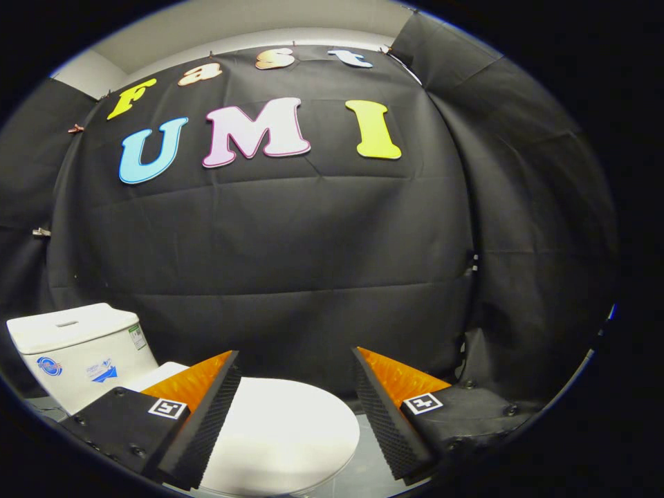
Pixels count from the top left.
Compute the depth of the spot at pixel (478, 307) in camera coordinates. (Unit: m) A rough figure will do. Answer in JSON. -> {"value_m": 0.67}
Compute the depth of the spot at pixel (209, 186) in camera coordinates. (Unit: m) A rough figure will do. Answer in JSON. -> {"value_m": 0.56}
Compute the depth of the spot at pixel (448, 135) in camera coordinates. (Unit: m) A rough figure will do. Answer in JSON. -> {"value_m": 0.69}
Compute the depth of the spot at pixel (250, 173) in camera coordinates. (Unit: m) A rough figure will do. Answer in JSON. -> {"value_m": 0.58}
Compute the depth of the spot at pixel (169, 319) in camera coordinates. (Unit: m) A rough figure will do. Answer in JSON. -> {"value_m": 0.53}
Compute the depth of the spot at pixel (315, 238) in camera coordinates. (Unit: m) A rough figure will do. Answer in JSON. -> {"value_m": 0.61}
